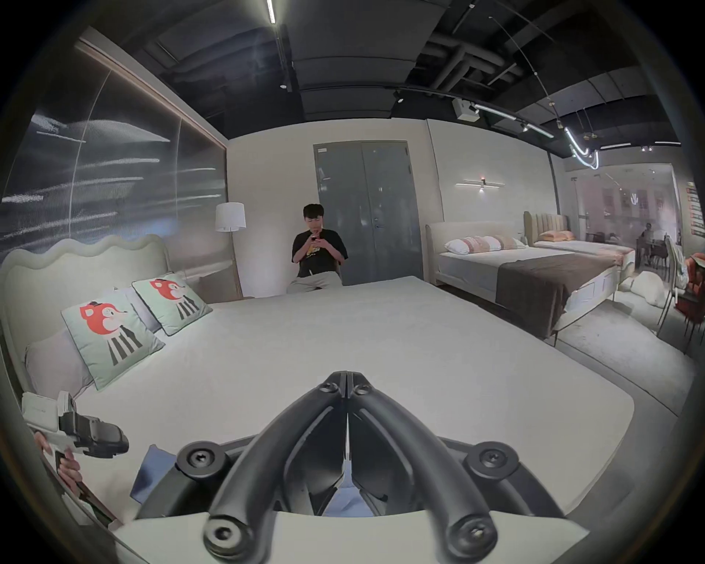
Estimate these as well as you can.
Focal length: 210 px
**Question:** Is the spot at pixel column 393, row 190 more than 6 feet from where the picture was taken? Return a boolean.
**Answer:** True

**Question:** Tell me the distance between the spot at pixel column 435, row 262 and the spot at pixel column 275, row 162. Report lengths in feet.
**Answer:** I get 9.3 feet.

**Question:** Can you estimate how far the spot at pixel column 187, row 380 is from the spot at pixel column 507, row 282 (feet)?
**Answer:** Roughly 7.0 feet.

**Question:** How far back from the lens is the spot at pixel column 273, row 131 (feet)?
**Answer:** Roughly 8.3 feet from the viewpoint.

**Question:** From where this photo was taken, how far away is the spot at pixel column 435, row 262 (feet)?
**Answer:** Looks like 9.7 feet.

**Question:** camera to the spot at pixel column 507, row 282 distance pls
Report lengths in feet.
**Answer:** 4.9 feet.

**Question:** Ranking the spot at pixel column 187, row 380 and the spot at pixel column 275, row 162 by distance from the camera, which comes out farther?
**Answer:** The spot at pixel column 275, row 162 is deeper.

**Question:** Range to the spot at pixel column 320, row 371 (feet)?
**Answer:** It's about 1.7 feet away.

